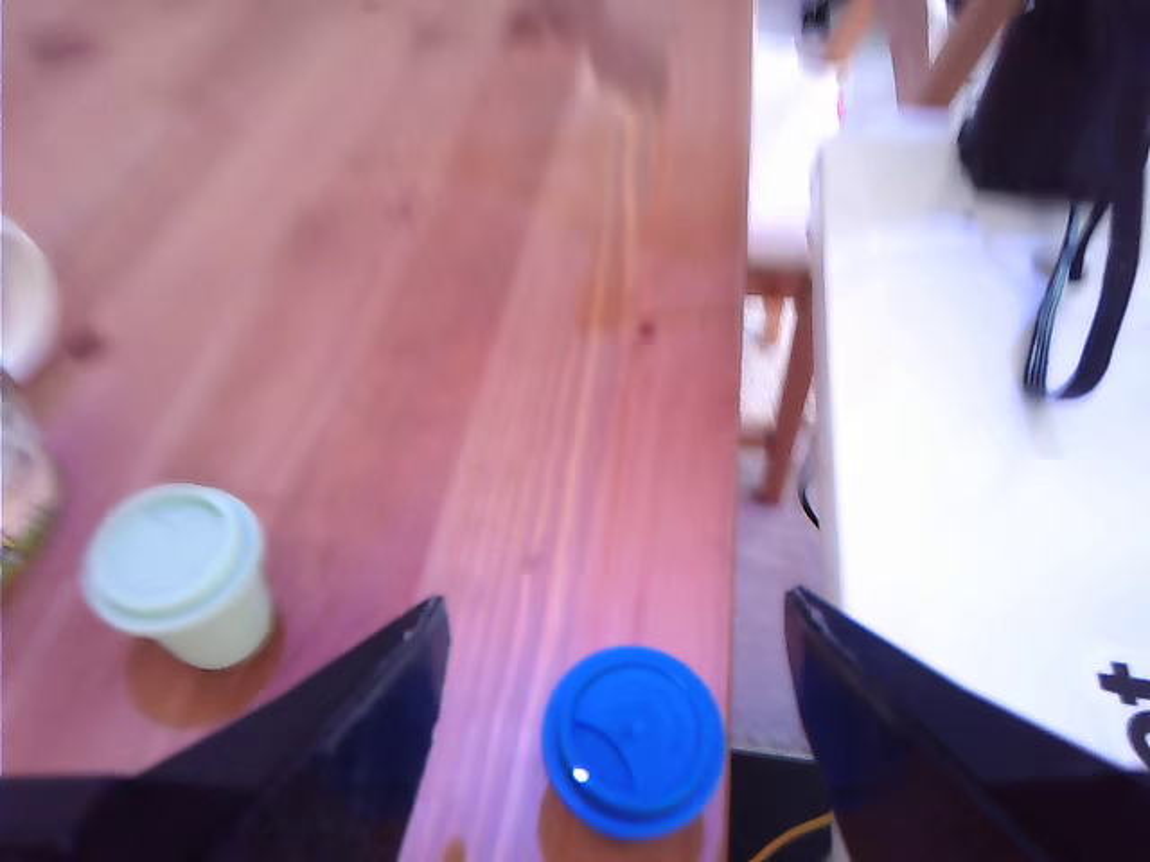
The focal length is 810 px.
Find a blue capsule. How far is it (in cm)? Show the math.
Location: (633, 740)
Opposite edges: (543, 744), (725, 744)
Size in pixels = 725 − 543 = 182 px
Physical size ≈ 3.6 cm
Depth = focal length × physical size / size in pixels = 810 × 3.6 / 182 = 16.0 cm
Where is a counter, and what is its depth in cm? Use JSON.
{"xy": [450, 270], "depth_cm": 30.5}
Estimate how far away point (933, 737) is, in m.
0.082
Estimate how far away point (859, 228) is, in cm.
31.1
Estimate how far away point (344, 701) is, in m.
0.093
